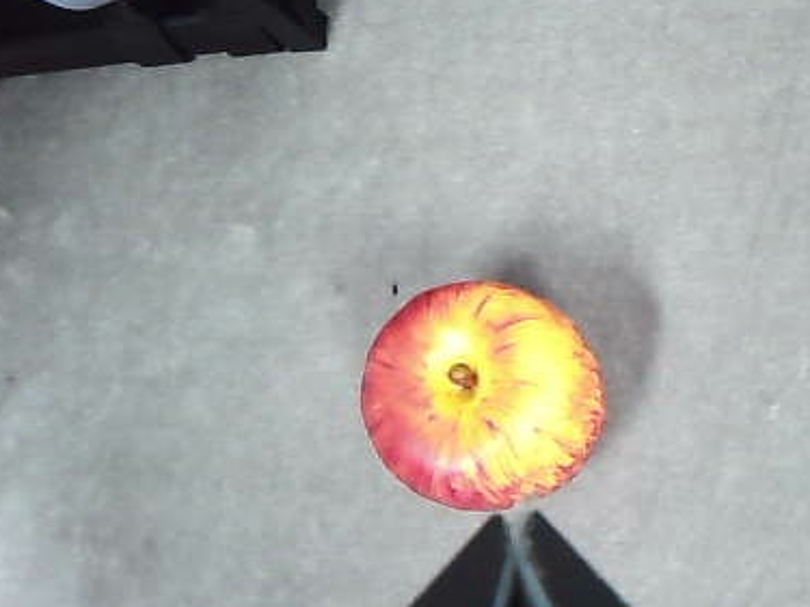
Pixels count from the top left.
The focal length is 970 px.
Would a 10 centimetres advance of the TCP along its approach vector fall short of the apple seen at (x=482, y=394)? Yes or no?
yes

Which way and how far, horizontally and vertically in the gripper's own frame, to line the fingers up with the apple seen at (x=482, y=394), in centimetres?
left: 1.1 centimetres and down: 4.5 centimetres

